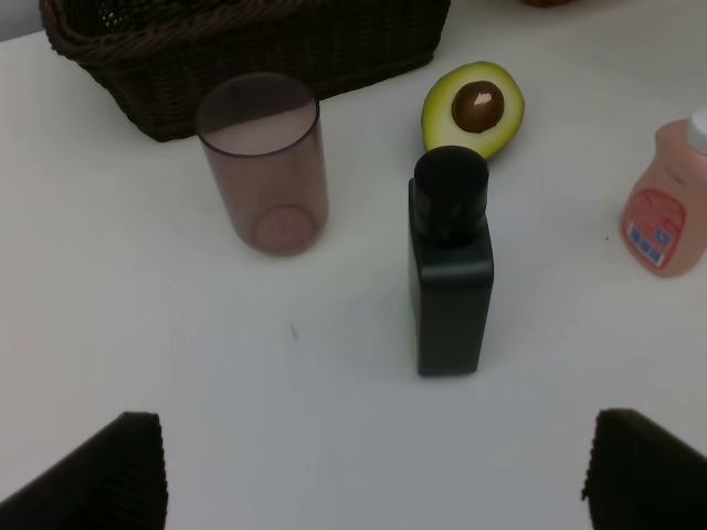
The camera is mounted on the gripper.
Query: In gripper-forward terms, how far away is the pump bottle from the tips?
Options: 10.0 centimeters | 16.9 centimeters
Result: 16.9 centimeters
Query: By how much, and which way, is the pump bottle off to the side of the gripper?
Options: 3.7 centimeters to the right | 3.7 centimeters to the left
Result: 3.7 centimeters to the right
Query: Q: lateral offset of the cup from the end effector's fingertips.
Options: 5.2 centimeters to the left | 5.2 centimeters to the right
Result: 5.2 centimeters to the left
Query: Question for the scene: gripper goes 30 centimeters ahead in its facing direction — is the cup still beyond it?
Options: Yes | No
Result: No
